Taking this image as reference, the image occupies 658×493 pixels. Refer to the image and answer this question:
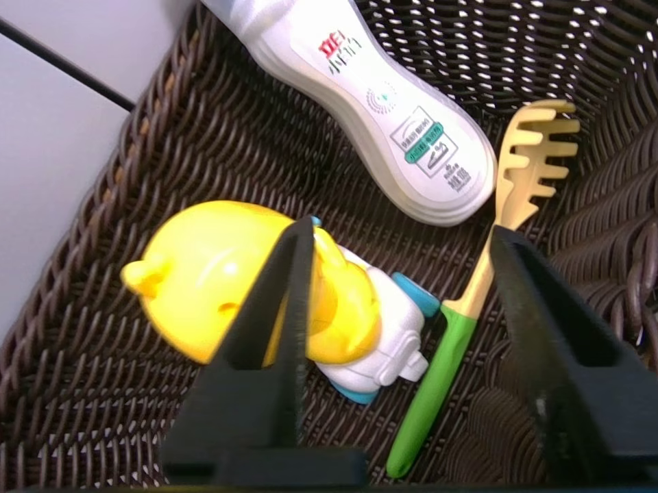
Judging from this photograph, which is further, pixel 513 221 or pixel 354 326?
pixel 513 221

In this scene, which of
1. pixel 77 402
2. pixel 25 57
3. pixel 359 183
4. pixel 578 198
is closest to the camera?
pixel 25 57

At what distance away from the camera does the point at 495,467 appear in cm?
14.4

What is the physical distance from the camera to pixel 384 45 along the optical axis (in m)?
0.22

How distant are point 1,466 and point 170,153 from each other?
14.2cm

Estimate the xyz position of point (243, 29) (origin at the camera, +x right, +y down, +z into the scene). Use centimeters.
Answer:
(-3.0, -7.8, 16.2)

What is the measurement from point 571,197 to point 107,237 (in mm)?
198

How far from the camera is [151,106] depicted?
0.614 ft

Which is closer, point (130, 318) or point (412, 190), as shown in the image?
point (412, 190)

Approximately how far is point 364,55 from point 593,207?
0.332ft

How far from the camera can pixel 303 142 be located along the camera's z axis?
249mm

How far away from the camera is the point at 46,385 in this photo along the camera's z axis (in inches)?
7.57

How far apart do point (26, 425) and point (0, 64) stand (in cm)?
13.9

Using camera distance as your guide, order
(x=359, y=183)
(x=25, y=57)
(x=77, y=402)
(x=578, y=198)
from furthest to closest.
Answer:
1. (x=359, y=183)
2. (x=77, y=402)
3. (x=578, y=198)
4. (x=25, y=57)

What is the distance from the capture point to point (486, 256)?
0.18 m

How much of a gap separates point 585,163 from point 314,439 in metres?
0.18

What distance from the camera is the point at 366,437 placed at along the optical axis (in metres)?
0.21

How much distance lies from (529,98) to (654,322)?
0.434 ft

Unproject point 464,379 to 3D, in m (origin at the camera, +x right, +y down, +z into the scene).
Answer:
(0.062, 0.061, 0.196)

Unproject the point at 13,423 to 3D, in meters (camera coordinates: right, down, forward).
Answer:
(-0.125, 0.071, 0.187)

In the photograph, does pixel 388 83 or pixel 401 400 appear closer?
pixel 388 83

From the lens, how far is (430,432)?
0.20 m

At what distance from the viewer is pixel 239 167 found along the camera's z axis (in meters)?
0.22
